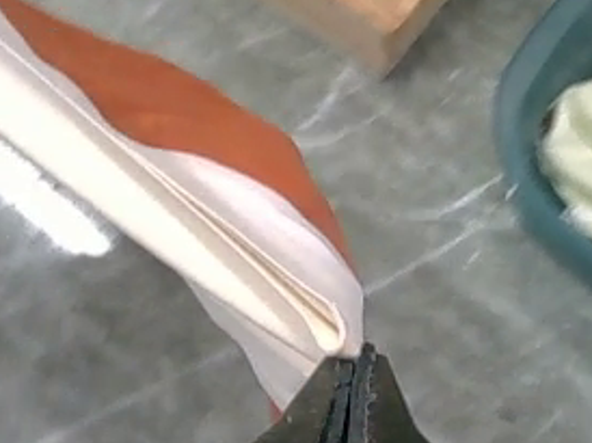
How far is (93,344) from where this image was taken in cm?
49.3

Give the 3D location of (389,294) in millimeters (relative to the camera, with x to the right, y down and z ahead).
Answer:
(57, 44, 508)

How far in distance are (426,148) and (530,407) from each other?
6.93 inches

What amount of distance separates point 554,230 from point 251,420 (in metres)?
0.199

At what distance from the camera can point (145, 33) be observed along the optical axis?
571 mm

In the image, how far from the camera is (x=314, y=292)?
0.548 ft

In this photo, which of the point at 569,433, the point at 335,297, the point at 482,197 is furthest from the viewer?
the point at 482,197

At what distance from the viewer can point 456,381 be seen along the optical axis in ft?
1.605

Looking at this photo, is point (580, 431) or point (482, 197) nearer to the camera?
point (580, 431)

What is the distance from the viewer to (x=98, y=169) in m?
0.175

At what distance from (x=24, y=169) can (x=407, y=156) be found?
0.768 feet

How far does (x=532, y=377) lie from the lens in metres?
0.491

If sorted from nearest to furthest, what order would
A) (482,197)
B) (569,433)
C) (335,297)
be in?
1. (335,297)
2. (569,433)
3. (482,197)

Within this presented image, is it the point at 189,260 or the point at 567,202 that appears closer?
the point at 189,260

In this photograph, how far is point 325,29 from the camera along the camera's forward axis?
0.556 metres

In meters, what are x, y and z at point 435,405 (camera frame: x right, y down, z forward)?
(0.081, 0.107, 0.484)

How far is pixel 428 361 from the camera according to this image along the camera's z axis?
49.3cm

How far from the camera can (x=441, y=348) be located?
0.497 m

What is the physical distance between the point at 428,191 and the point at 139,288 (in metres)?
0.186

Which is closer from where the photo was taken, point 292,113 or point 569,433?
point 569,433

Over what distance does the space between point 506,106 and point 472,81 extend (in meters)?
0.108

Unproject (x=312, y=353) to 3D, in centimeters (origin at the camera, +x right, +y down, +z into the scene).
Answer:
(0.3, 2.5, 16.1)
